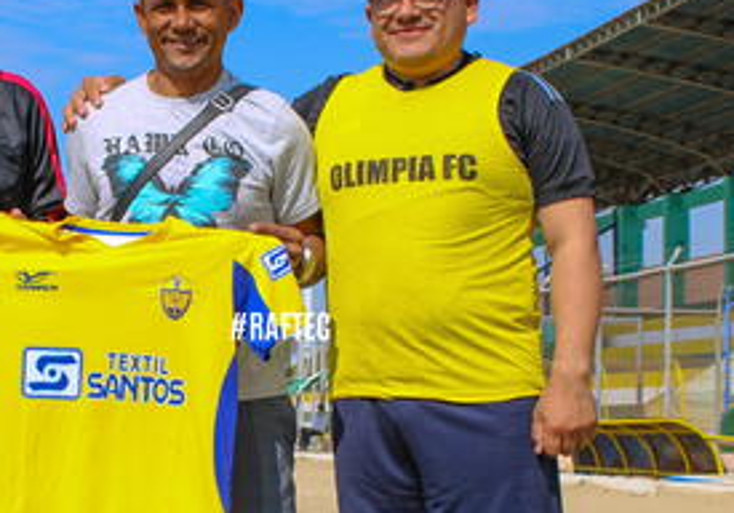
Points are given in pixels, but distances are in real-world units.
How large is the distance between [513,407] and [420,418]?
26 centimetres

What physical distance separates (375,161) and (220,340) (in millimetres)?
694

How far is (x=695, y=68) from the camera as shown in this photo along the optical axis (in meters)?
27.8

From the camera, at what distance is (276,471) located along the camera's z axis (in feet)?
12.8

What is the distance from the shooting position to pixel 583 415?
393 cm

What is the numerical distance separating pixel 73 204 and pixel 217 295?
0.67 m

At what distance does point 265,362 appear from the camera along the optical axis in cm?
394

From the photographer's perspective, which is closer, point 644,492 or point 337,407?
point 337,407

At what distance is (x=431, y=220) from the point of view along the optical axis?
3981mm

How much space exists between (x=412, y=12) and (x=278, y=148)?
546mm

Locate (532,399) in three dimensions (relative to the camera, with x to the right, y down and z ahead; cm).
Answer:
(46, 40, 400)

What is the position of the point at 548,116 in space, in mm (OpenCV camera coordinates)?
(501, -389, 4030)

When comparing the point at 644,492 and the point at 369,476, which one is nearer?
the point at 369,476

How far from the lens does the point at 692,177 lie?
33303mm

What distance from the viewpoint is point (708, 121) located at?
30448 millimetres

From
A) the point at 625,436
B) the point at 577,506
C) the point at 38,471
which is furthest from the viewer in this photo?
the point at 625,436

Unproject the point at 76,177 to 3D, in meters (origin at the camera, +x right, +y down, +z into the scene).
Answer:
(-0.88, -0.24, 4.19)

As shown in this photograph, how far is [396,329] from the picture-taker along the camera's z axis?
3990 millimetres

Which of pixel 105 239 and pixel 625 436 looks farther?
pixel 625 436

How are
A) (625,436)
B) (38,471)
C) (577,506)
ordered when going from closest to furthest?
(38,471) → (577,506) → (625,436)

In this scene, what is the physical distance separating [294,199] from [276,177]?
98 millimetres

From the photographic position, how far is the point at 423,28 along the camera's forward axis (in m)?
4.12

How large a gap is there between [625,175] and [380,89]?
3100cm
